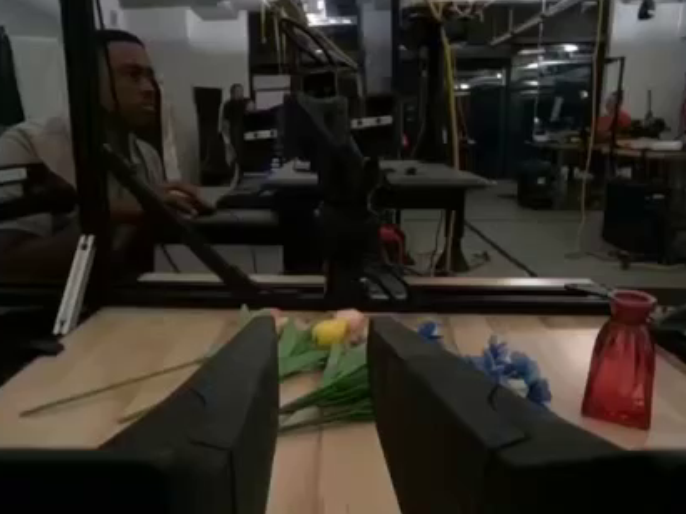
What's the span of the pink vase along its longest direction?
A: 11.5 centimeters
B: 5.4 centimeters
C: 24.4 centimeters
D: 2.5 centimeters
A: 11.5 centimeters
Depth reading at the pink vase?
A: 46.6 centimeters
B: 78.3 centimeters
A: 46.6 centimeters
